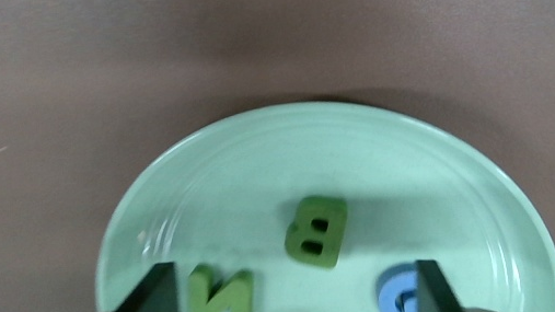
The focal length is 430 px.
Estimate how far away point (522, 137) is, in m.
0.178
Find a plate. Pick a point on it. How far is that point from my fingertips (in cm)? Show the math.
Where the fingertips would meet: at (296, 269), depth ≈ 16.4 cm
Plate: at (216, 201), depth ≈ 19.1 cm
Forward = object depth - fingertip depth = 19.1 - 16.4 = 2.7 cm
Right of the fingertips ≈ -3.8 cm
Down from the fingertips ≈ -2.1 cm
Distance = sqrt(forward^2 + right^2 + down^2) = sqrt(2.7^2 + (-3.8)^2 + (-2.1)^2) = 5.1 cm
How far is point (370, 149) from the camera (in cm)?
17.8
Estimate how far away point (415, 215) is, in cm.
18.7
